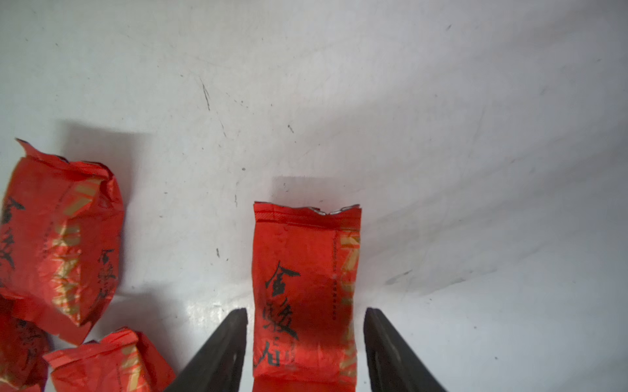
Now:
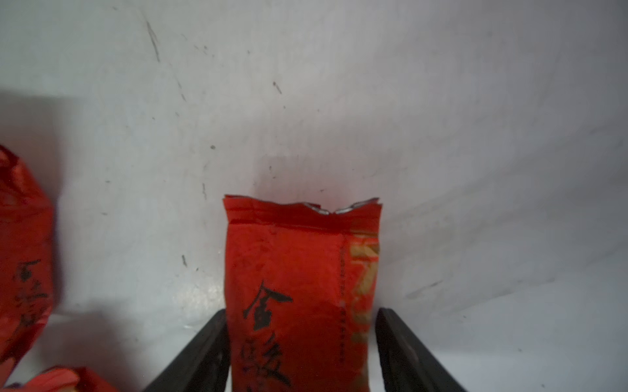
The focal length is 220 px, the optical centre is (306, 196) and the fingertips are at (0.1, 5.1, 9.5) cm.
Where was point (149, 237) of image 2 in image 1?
[193, 235]
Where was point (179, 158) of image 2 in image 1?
[219, 176]
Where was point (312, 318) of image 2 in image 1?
[313, 287]
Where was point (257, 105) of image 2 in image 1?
[276, 140]
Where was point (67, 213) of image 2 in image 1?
[133, 215]
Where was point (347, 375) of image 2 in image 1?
[338, 330]
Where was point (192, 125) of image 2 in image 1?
[229, 153]
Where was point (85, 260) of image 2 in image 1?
[143, 252]
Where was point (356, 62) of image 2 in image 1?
[345, 112]
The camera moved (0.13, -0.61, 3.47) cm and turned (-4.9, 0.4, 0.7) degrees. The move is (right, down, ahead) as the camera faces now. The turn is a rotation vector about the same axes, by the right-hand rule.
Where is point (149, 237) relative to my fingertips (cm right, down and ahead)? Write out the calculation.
In image 1: (193, 235)
Lens distortion: small
Without the rotation = (193, 235) rotated by (4.9, -0.4, -0.7) degrees = (193, 217)
Shift in x = 193 - 149 = 44 px
Pixels from centre = 193 - 306 = -113 px
Depth = (focal length * move right - pixels from centre * move ahead) / shift = (220 * 0.13 - (-113) * 3.47) / 44 = (28.6 - (-392.11)) / 44 = 420.71 / 44 = 9.6 cm
Right of the camera = (x - centre x) * depth / focal length = (149 - 306) * 9.6 / 220 = -6.9 cm
Down from the camera = (y - centre y) * depth / focal length = (237 - 196) * 9.6 / 220 = 1.8 cm
From the fingertips = (right, down, depth) - fingertips = (-6.9, 1.8, 9.6) - (0.1, 5.1, 9.5) = (-7.0, -3.3, 0.1) cm
Between the fingers? no
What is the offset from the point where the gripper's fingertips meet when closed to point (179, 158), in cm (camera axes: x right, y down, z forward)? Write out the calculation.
In image 1: (219, 176)
Lens distortion: small
Without the rotation = (219, 176) rotated by (4.9, -0.4, -0.7) degrees = (216, 158)
Shift in x = 216 - 179 = 37 px
Pixels from centre = 216 - 306 = -90 px
Depth = (focal length * move right - pixels from centre * move ahead) / shift = (220 * 0.13 - (-90) * 3.47) / 37 = (28.6 - (-312.3)) / 37 = 340.9 / 37 = 9.2 cm
Right of the camera = (x - centre x) * depth / focal length = (179 - 306) * 9.2 / 220 = -5.3 cm
Down from the camera = (y - centre y) * depth / focal length = (158 - 196) * 9.2 / 220 = -1.6 cm
From the fingertips = (right, down, depth) - fingertips = (-5.3, -1.6, 9.2) - (0.1, 5.1, 9.5) = (-5.4, -6.7, -0.3) cm
Between the fingers? no
